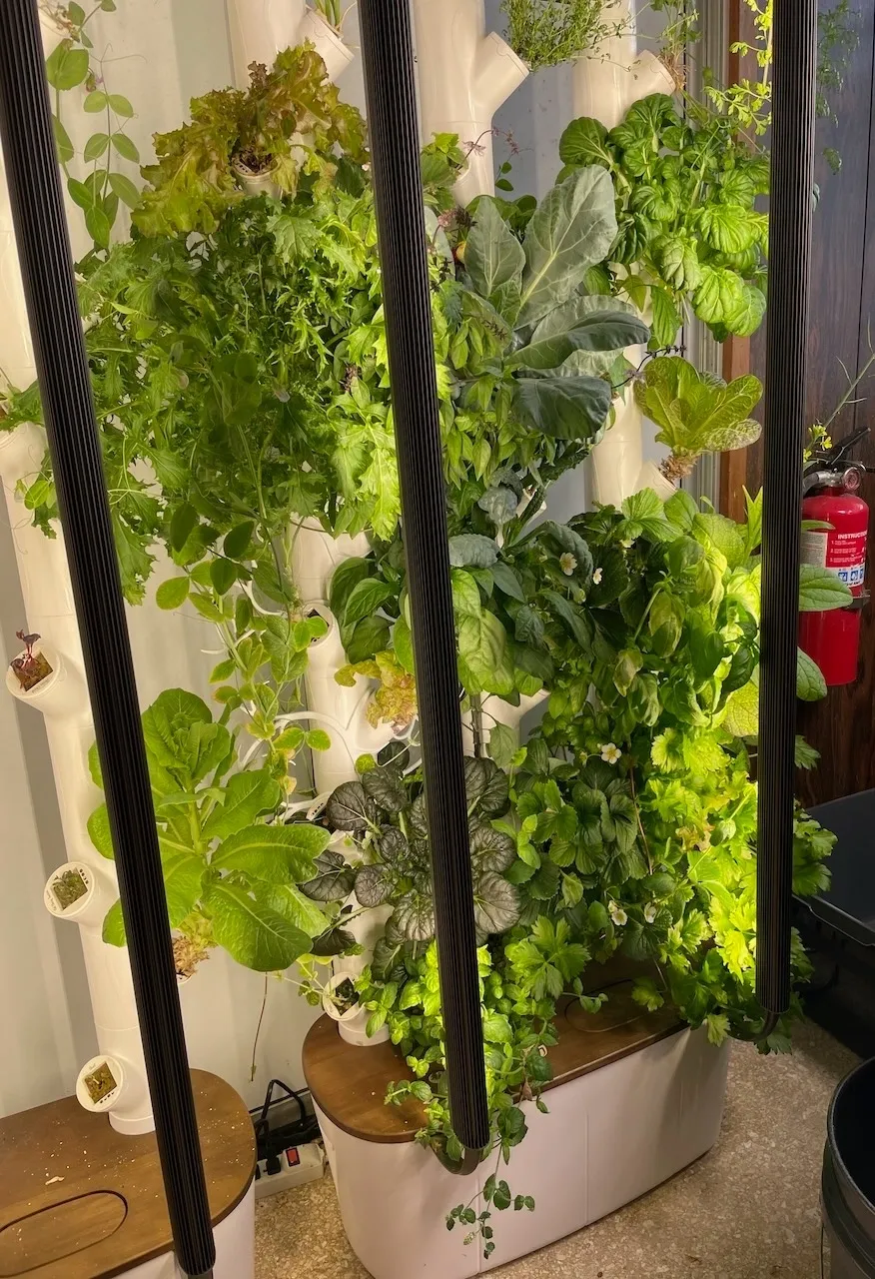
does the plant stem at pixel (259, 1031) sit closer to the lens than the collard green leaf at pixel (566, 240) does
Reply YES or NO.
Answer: NO
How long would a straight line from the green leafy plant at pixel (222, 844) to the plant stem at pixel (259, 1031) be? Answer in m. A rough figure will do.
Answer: roughly 0.53 m
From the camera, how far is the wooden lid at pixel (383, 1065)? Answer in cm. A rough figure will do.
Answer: roughly 175 cm
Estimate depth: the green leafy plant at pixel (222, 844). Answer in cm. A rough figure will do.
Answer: roughly 155 cm
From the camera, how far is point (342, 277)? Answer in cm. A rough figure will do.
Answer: roughly 143 cm
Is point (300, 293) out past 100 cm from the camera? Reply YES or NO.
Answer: YES
